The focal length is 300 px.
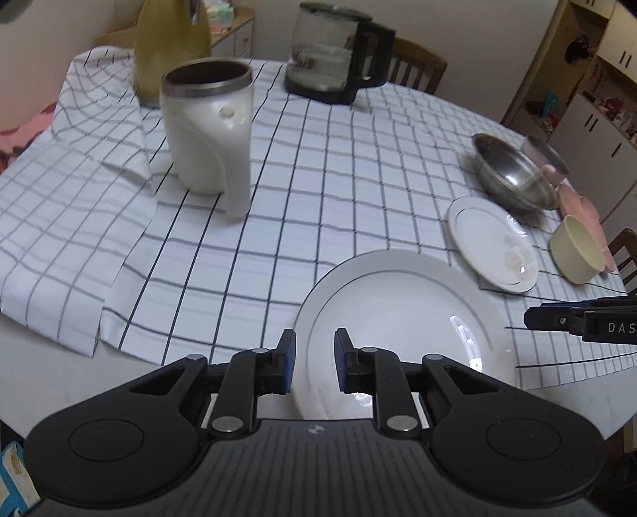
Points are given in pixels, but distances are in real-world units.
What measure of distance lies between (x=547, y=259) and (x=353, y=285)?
1.159ft

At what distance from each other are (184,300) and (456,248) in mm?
302

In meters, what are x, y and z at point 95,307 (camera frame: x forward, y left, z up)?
(0.195, 0.181, -0.035)

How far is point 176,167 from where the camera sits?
284 millimetres

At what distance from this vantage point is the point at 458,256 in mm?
325

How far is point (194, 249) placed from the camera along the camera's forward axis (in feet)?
0.883

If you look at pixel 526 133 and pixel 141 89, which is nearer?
pixel 141 89

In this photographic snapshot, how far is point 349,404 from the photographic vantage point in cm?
20.8

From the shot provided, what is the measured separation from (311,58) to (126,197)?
36.7 cm

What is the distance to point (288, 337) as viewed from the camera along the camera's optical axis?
0.128m

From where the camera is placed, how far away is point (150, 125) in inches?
14.71

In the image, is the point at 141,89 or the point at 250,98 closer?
the point at 250,98

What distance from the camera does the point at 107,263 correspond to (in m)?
0.220

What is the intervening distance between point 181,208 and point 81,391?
0.694 ft

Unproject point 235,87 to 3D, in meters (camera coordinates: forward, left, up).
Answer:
(0.215, 0.068, 0.152)

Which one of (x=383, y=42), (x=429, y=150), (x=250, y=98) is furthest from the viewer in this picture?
(x=429, y=150)

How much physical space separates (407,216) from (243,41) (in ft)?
3.241

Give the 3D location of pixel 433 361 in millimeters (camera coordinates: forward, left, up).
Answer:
(93, -40, -33)

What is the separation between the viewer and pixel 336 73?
43.4 cm

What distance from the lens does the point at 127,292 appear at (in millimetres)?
221

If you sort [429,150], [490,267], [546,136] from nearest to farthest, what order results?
[490,267] → [429,150] → [546,136]

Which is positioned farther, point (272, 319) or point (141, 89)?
point (141, 89)

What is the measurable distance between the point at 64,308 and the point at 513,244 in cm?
52.5
